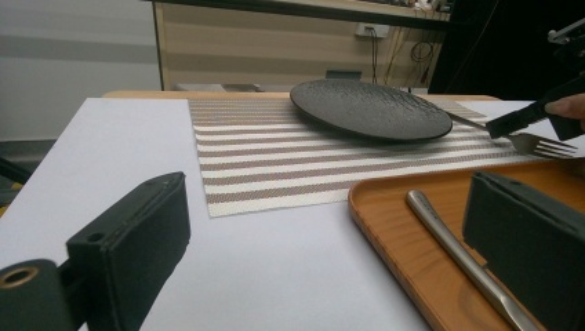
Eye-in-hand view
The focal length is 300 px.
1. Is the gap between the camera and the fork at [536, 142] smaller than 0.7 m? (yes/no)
Yes
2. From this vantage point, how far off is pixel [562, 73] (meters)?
1.136 m
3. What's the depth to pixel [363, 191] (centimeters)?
24.2 cm
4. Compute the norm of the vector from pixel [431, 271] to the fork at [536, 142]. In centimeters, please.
28.3 cm
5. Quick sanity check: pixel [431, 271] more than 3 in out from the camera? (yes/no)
Yes
